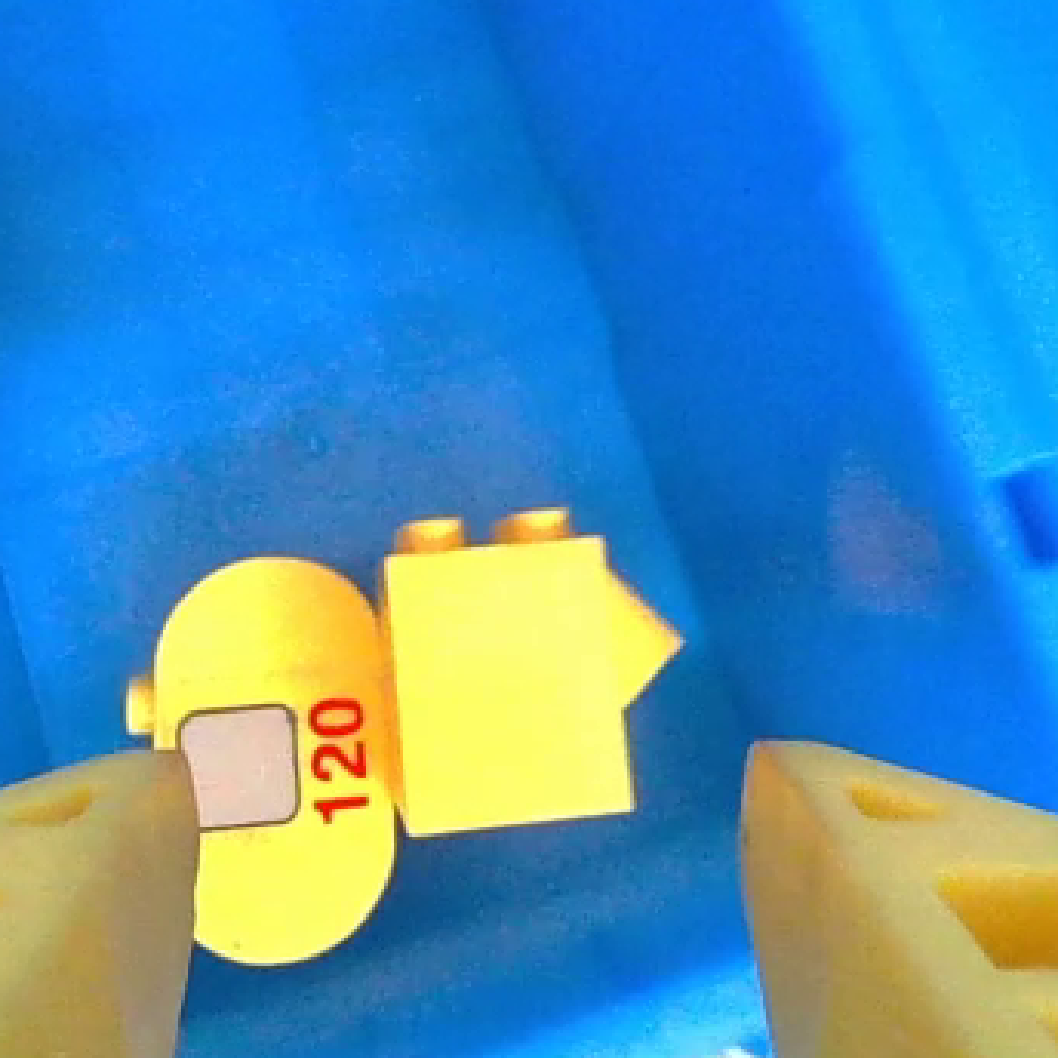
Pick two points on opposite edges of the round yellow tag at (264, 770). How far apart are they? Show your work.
Actual size ~ 6.1 cm
Edges: (244, 562), (284, 960)
Size in pixels = sqrt((284 - 244)**2 + (960 - 562)**2) = 400 px
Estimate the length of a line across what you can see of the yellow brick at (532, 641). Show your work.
Actual size ~ 4.3 cm
Edges: (522, 515), (548, 821)
Size in pixels = sqrt((548 - 522)**2 + (821 - 515)**2) = 307 px
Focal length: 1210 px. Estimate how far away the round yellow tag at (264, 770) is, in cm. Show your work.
Distance = focal length * actual size / size in pixels = 1210 * 6.1 / 400 = 18.5 cm
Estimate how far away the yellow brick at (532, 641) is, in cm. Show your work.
Distance = focal length * actual size / size in pixels = 1210 * 4.3 / 307 = 16.9 cm
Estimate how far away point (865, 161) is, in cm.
14.1
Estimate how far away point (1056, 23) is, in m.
0.273
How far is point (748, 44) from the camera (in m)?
0.158
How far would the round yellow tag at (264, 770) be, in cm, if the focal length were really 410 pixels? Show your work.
Distance = focal length * actual size / size in pixels = 410 * 6.1 / 400 = 6.3 cm
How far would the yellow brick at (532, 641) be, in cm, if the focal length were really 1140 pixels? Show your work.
Distance = focal length * actual size / size in pixels = 1140 * 4.3 / 307 = 16.0 cm
